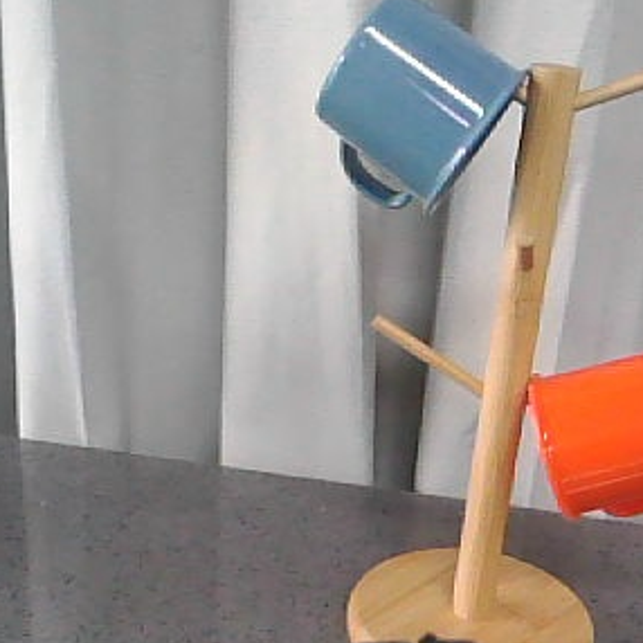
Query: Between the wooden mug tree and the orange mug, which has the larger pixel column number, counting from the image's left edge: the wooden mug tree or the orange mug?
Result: The orange mug.
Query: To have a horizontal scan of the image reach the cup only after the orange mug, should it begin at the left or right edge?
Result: Right.
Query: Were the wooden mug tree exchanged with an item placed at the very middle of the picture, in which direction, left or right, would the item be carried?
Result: Right.
